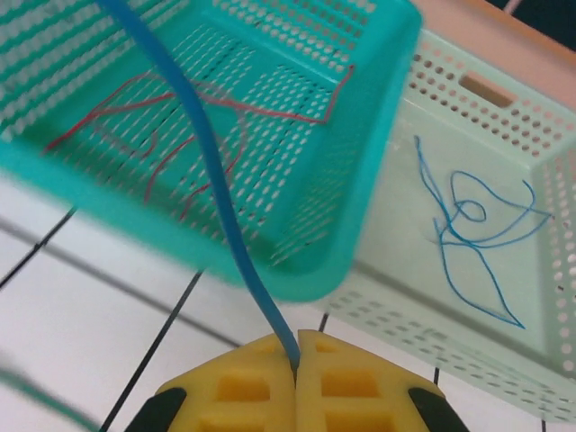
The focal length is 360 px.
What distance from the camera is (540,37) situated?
41.1 centimetres

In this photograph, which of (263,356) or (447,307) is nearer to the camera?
(263,356)

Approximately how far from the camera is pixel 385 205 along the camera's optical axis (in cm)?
34.4

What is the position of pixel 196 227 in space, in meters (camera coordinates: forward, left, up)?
(0.271, 0.069, -0.006)

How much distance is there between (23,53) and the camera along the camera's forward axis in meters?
0.234

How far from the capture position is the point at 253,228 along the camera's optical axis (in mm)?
286

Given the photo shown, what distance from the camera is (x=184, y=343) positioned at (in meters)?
0.231

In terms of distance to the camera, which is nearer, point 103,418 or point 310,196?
point 103,418

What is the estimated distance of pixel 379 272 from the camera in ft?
0.997

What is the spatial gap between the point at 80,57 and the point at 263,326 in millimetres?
252

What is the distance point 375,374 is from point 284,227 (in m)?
0.219

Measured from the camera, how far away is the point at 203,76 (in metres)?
0.355

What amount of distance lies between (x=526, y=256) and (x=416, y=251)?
0.137 meters

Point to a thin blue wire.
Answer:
(211, 171)

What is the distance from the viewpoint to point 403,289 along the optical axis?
302 millimetres

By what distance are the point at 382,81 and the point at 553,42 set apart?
0.921 feet

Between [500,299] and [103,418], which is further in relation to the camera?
[500,299]

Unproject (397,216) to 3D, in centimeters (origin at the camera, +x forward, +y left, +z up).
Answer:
(34.2, -10.6, 0.3)
